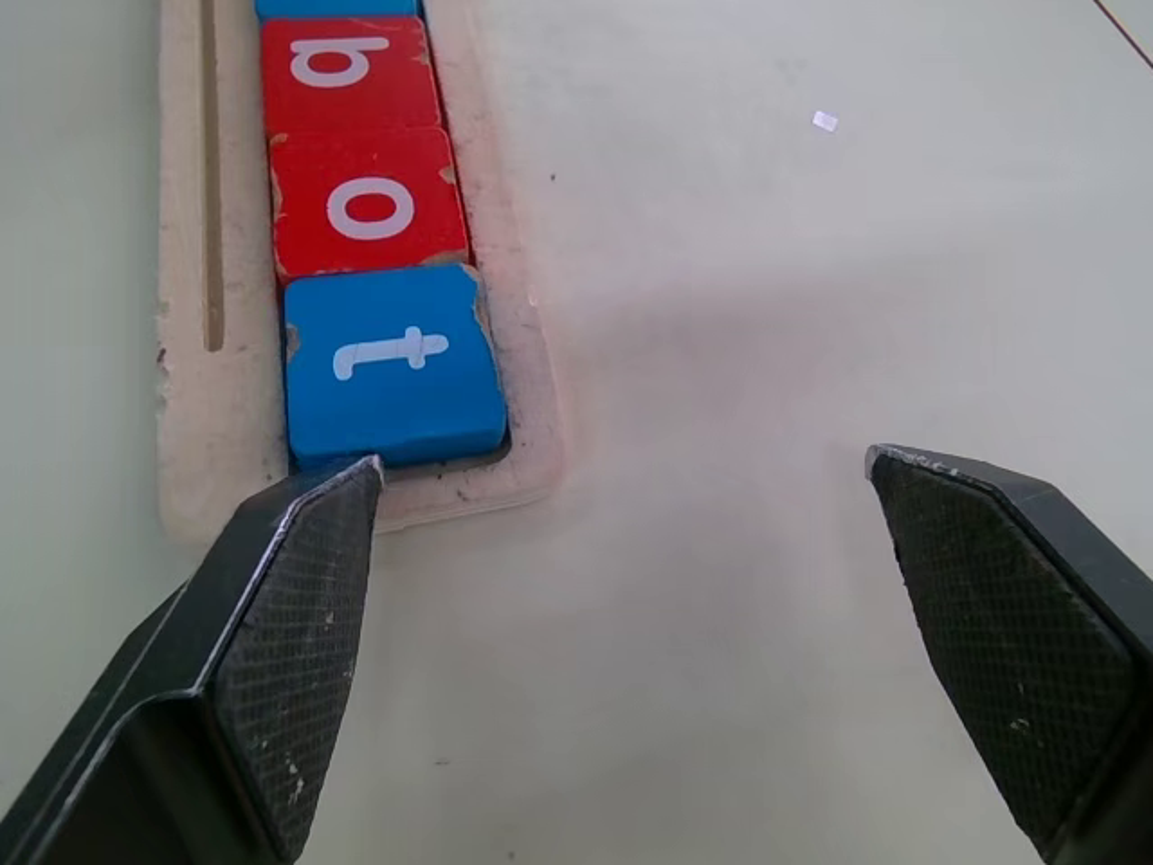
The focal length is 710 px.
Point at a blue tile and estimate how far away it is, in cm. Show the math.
Pixel: (390, 377)
Endpoints: (287, 377), (491, 358)
Apparent size = sqrt((491 - 287)^2 + (377 - 358)^2) = 205 px
Real size ≈ 3.0 cm
Distance from the camera = focal length * real size / apparent size = 710 * 3.0 / 205 = 10.4 cm
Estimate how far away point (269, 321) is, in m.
0.112
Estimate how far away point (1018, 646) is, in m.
0.069
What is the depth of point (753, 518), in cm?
10.9
